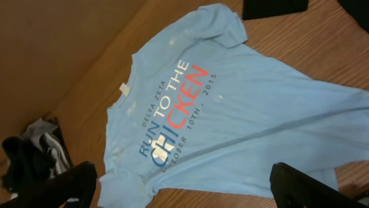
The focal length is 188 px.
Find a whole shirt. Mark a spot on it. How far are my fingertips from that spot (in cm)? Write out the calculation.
Where the fingertips would meet: pixel (182, 172), depth ~ 9.5 cm
Whole shirt: pixel (219, 109), depth ~ 48.0 cm
Ahead = object depth - fingertip depth = 48.0 - 9.5 = 38.5 cm
Right of the fingertips ~ 9.4 cm
Down from the fingertips ~ -1.7 cm
Total distance = sqrt(ahead**2 + right**2 + down**2) = sqrt(38.5**2 + 9.4**2 + (-1.7)**2) = 39.7 cm
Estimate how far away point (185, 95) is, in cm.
52.6
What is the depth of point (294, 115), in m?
0.41
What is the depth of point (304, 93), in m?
0.41
